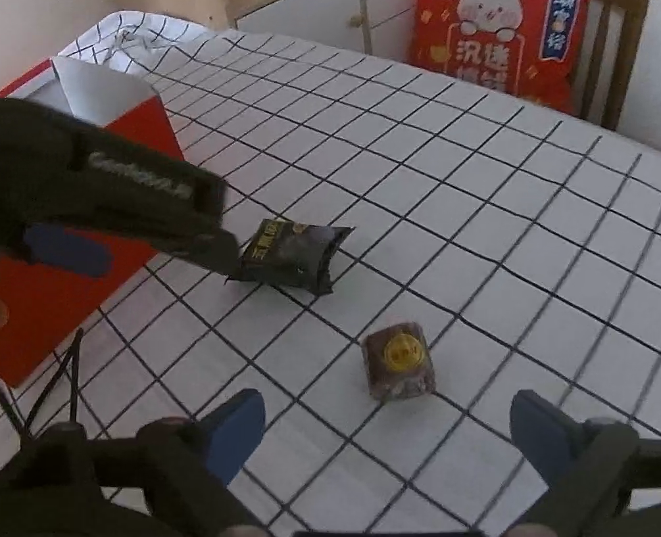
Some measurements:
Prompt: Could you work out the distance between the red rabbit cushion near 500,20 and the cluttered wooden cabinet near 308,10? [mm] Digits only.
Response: 360

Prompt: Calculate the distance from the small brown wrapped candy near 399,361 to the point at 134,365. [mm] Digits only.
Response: 169

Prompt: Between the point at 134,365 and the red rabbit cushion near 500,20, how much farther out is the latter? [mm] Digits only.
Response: 506

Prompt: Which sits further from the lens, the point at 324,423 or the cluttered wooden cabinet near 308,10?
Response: cluttered wooden cabinet near 308,10

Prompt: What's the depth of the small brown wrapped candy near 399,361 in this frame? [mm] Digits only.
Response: 230

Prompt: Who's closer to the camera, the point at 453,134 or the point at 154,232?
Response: point at 154,232

